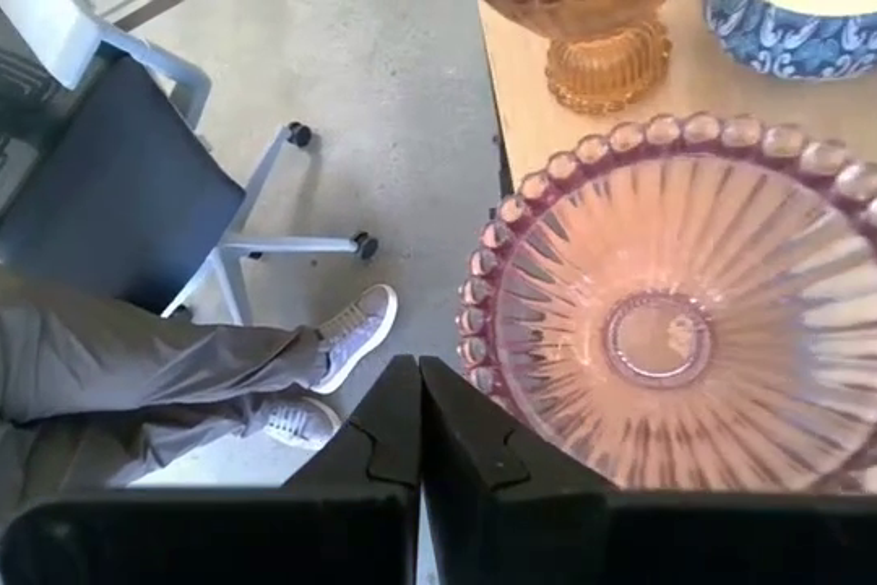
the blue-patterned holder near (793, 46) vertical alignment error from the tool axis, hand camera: 0.068 meters up
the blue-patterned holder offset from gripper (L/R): 0.098 meters right
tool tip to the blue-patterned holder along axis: 0.053 meters
